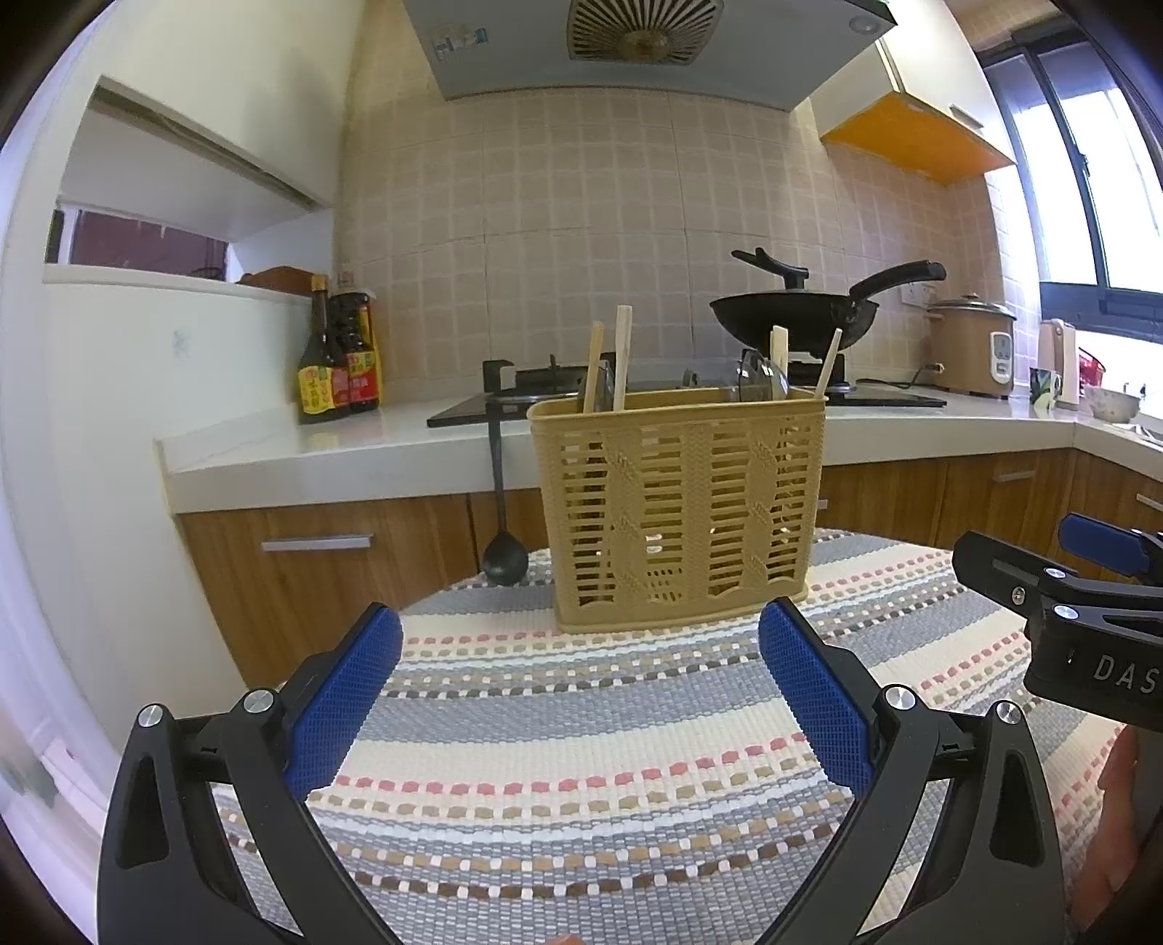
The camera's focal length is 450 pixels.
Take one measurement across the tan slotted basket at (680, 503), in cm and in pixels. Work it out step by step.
Actual span: about 16.1 cm
Edge pixels: (674, 389), (693, 621)
Span in pixels = sqrt((693 - 674)^2 + (621 - 389)^2) = 233 px
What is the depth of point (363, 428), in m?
0.524
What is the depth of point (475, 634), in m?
0.288
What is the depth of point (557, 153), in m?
0.810
